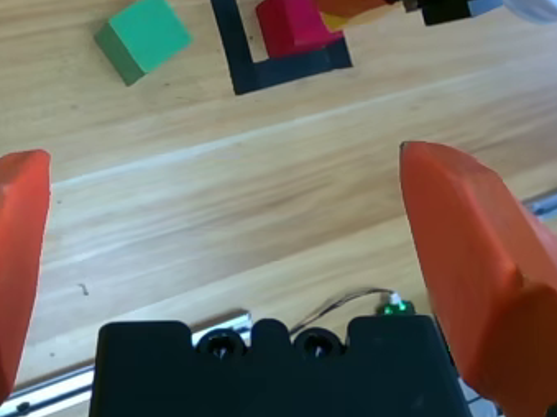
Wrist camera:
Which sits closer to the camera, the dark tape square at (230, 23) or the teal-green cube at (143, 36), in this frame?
teal-green cube
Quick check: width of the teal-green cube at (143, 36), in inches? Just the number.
2.1
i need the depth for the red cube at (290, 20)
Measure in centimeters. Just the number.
43.2
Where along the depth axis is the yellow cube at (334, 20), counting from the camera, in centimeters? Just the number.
39.7
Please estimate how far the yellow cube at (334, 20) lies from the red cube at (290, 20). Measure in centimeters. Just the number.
4.2
